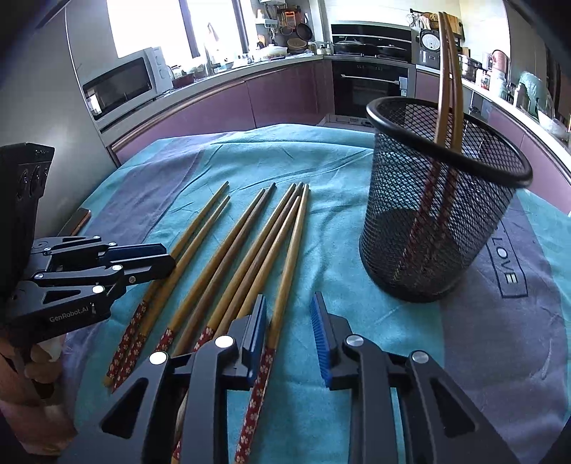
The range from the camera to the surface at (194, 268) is 158 millimeters.
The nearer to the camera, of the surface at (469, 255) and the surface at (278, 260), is the surface at (469, 255).
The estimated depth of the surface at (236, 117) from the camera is 888 millimeters.
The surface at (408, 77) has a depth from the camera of 1352 millimeters.
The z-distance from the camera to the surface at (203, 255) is 164 millimeters.
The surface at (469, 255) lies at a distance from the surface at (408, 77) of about 2301 millimeters.
